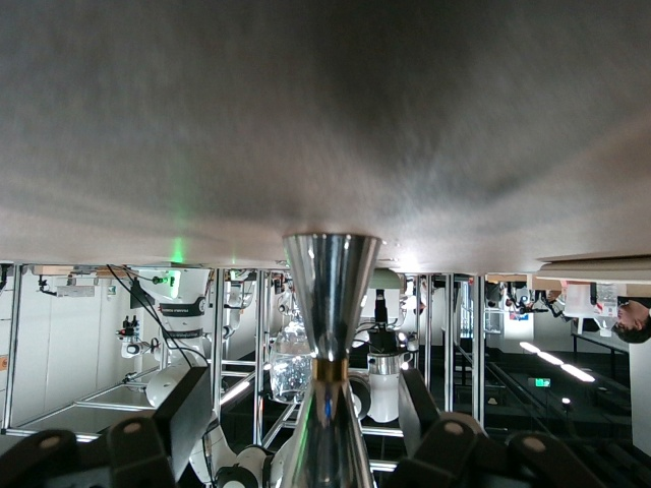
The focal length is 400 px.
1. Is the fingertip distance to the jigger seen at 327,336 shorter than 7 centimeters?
yes
